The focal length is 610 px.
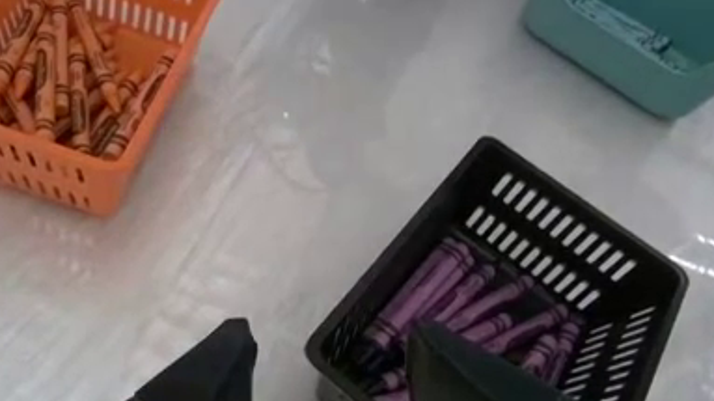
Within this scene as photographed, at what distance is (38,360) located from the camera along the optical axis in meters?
0.229

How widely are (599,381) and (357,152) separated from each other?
17.2cm

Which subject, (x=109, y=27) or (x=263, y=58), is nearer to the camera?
(x=109, y=27)

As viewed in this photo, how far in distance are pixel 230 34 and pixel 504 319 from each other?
0.237 metres

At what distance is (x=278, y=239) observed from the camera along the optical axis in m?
0.304

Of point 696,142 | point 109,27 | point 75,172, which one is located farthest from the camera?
point 696,142

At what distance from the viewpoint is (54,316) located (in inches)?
9.53

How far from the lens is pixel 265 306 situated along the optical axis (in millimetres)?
279

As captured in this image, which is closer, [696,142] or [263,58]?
[263,58]

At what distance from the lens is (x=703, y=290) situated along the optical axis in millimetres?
383

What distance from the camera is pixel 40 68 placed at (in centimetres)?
28.6

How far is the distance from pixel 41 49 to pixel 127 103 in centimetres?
5.0

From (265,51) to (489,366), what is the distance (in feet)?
1.081

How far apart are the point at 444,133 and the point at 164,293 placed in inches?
8.12

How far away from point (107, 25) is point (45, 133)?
105mm

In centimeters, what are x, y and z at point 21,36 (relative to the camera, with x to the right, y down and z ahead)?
(-17.3, -8.5, 29.6)

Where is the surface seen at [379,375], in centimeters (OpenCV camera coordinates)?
(0.9, 7.8, 26.7)

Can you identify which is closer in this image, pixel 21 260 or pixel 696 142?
pixel 21 260

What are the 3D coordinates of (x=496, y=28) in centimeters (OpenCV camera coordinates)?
(10.2, -12.7, 48.0)

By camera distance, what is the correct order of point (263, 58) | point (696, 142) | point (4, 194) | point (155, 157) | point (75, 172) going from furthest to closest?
1. point (696, 142)
2. point (263, 58)
3. point (155, 157)
4. point (4, 194)
5. point (75, 172)

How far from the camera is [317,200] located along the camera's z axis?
327mm

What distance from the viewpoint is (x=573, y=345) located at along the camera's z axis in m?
0.307

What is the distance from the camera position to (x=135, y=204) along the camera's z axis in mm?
288
